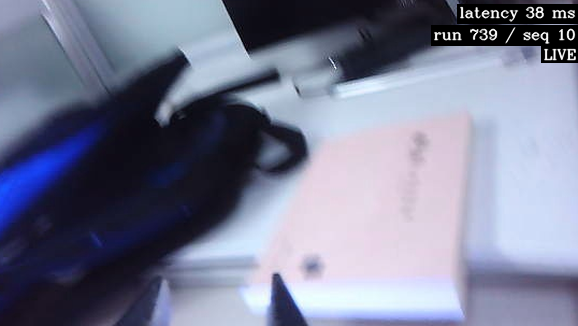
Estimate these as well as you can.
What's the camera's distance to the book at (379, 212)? That's 38.6 centimeters.
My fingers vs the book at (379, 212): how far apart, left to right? 9.3 centimeters right, roughly.
